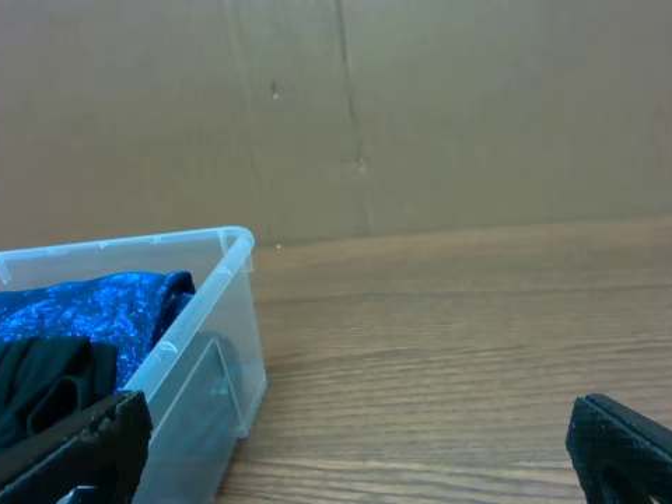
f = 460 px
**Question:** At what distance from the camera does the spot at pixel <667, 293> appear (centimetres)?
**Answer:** 41.1

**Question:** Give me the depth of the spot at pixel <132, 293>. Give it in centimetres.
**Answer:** 31.8

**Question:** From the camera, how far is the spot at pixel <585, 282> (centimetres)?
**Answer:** 45.2

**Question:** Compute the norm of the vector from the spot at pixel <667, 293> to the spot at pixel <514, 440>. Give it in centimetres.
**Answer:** 23.8

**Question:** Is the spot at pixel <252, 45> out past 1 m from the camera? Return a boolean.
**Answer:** false

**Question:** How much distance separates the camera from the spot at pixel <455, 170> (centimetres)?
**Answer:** 59.2

